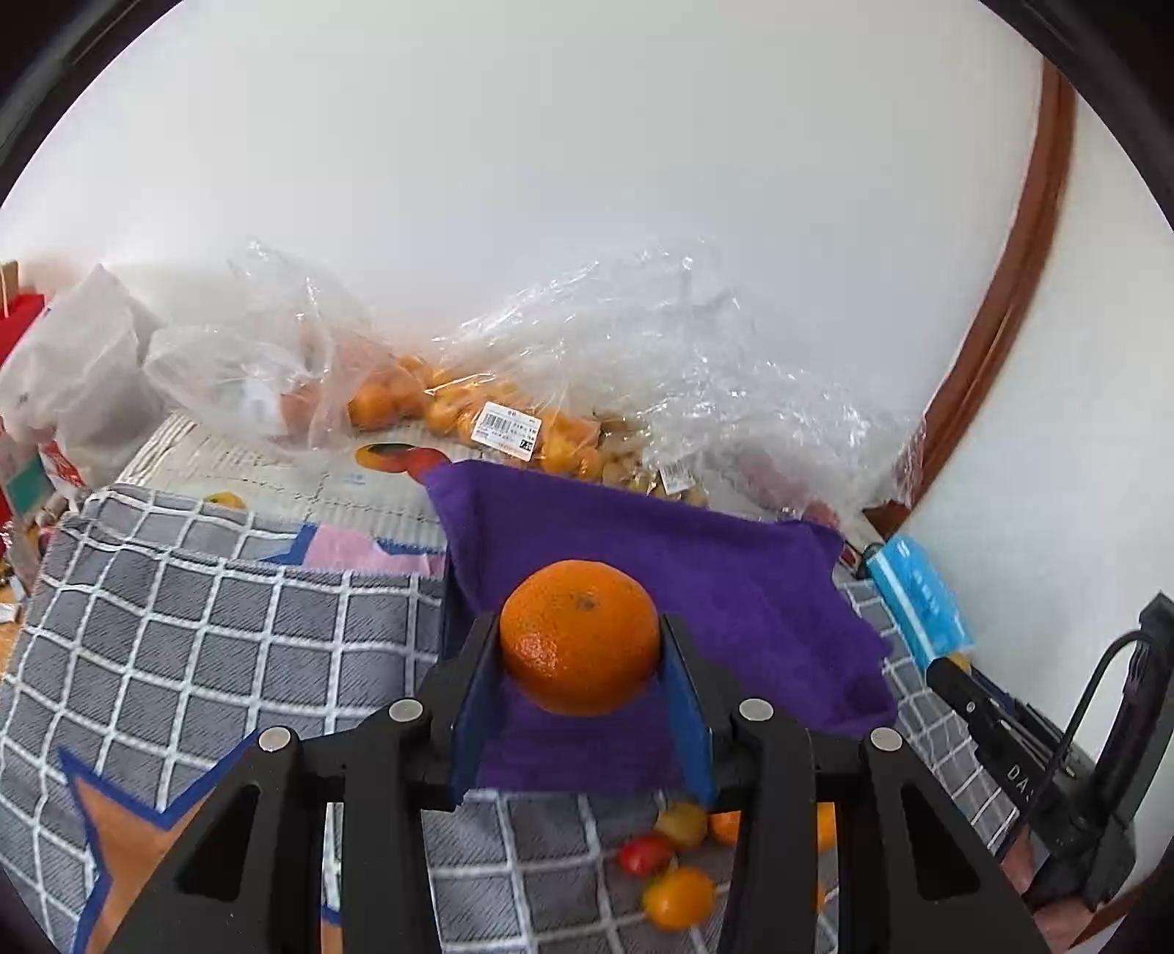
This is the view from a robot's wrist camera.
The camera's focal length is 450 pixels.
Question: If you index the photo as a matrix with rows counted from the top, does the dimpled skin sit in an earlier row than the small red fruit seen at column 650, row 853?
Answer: yes

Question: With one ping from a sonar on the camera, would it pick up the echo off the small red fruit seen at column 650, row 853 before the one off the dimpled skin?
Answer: no

